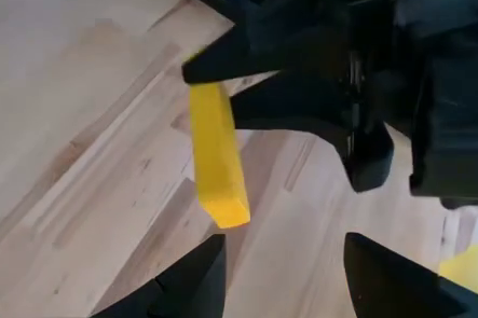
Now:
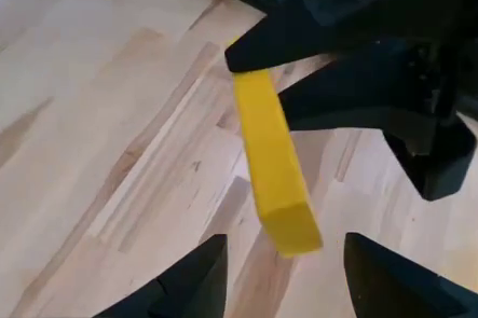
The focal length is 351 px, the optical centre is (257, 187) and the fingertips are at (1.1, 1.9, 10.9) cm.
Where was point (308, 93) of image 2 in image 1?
[255, 98]
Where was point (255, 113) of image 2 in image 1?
[205, 117]
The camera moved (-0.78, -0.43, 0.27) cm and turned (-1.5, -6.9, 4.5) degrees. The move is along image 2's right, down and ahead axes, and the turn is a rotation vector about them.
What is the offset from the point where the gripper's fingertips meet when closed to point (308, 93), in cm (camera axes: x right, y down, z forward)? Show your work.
Match in image 1: (255, 98)
Lens distortion: small
Without the rotation = (255, 98) rotated by (1.5, 6.9, -4.5) degrees = (290, 86)
Shift in x = 290 - 308 = -18 px
Pixels from centre = 290 - 257 = 33 px
Depth = (focal length · move right - pixels from centre · move ahead) / shift = (351 · (-0.78) - 33 · 0.27) / (-18) = (-273.78 - 8.91) / (-18) = -282.69 / (-18) = 15.7 cm
Right of the camera = (x - centre x) · depth / focal length = (308 - 257) · 15.7 / 351 = 2.3 cm
Down from the camera = (y - centre y) · depth / focal length = (93 - 187) · 15.7 / 351 = -4.2 cm
From the fingertips = (right, down, depth) - fingertips = (2.3, -4.2, 15.7) - (1.1, 1.9, 10.9) = (1.2, -6.1, 4.8) cm
Is that point where the fingertips would close? no
